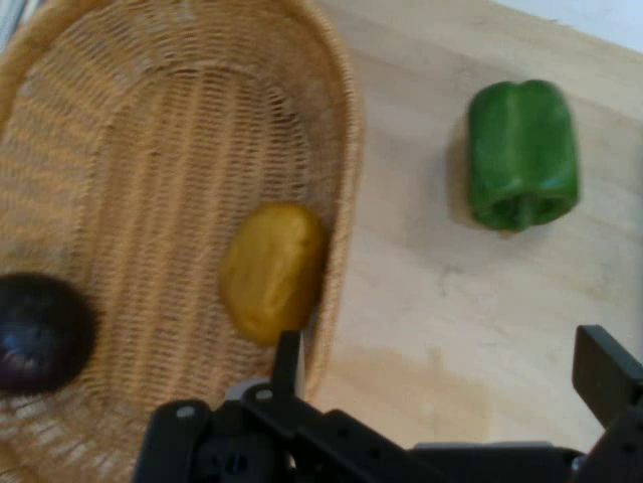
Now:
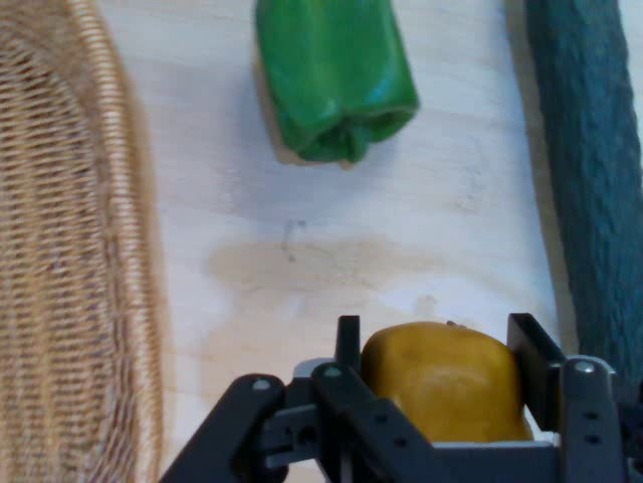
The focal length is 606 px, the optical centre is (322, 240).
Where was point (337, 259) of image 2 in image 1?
[479, 304]
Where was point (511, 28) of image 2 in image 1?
out of view
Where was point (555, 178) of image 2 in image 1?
out of view
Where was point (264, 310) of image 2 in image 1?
[411, 327]
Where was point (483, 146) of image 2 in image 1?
[619, 249]
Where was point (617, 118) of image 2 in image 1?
out of view
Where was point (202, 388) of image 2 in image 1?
[346, 374]
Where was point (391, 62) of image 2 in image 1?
[567, 163]
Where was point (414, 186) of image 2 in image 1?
[555, 265]
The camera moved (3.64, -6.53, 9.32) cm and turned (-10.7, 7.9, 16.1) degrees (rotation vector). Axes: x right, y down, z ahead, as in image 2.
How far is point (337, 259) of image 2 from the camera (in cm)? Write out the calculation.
In image 1: (479, 304)
Lens distortion: small
With the camera's turn undone = (479, 304) rotated by (10.7, -7.9, -16.1) degrees = (389, 158)
Parallax in y = 158 - 259 = -101 px
Pixels from centre = 158 - 240 = -82 px
Depth = (focal length * move down - pixels from centre * move ahead) / parallax = (606 * (-6.53) - (-82) * 9.32) / (-101) = (-3957.18 - (-764.24)) / (-101) = -3192.94 / (-101) = 31.6 cm
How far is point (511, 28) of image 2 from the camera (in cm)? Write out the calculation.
In image 1: out of view, so can't triangulate
Estimated depth: about 30.7 cm
